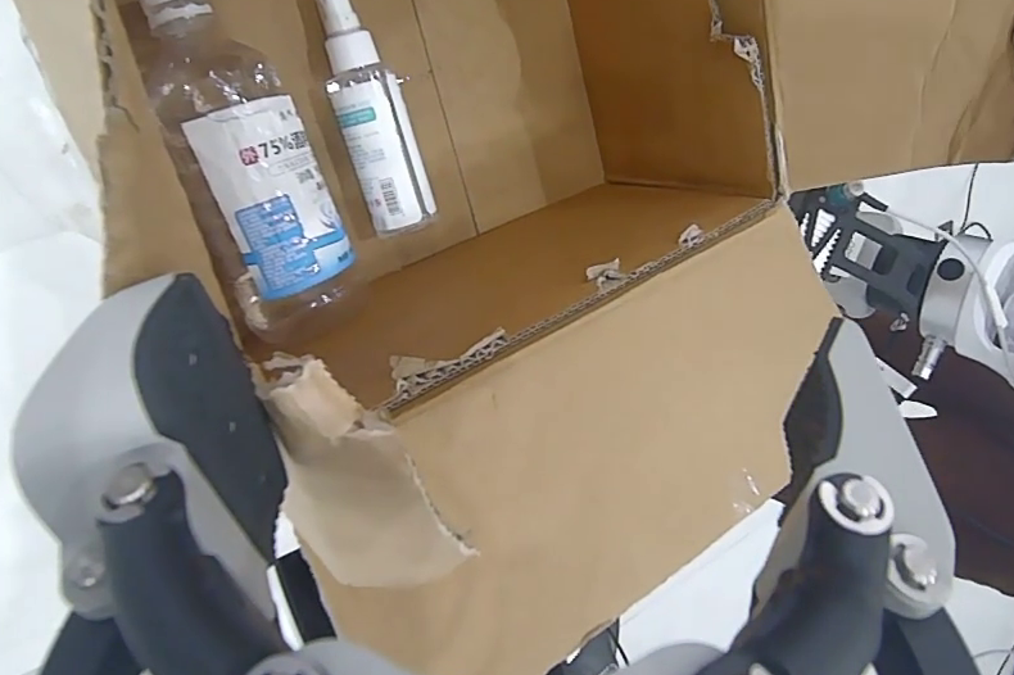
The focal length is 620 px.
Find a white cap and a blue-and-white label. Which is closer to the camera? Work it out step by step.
White cap: at (352, 50), depth: about 32.4 cm
Blue-and-white label: at (256, 154), depth: about 27.8 cm
Depths: 27.8 < 32.4
Closer: blue-and-white label
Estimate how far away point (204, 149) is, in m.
0.272
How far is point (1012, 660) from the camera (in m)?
3.556
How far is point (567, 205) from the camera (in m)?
0.416
